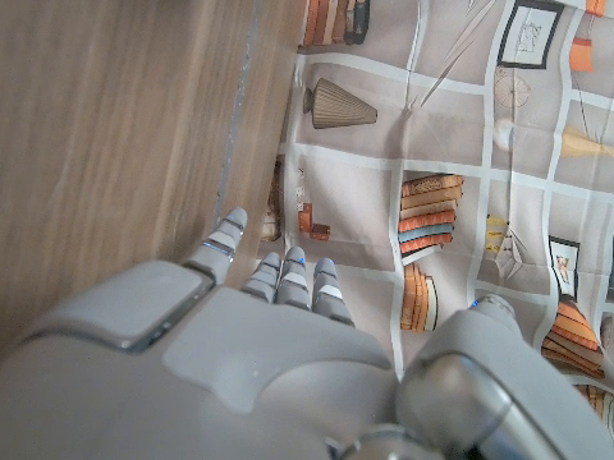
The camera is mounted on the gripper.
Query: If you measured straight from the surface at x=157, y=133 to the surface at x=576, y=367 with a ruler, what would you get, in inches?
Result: That's roughly 30.2 inches.
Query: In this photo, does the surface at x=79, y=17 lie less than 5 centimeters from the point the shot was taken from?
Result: nope
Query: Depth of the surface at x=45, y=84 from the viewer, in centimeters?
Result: 7.8 centimeters or so.
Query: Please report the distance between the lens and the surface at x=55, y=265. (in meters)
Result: Its depth is about 0.091 meters.
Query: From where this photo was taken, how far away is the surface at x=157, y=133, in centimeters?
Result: About 13.2 centimeters.
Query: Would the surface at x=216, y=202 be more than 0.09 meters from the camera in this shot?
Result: yep
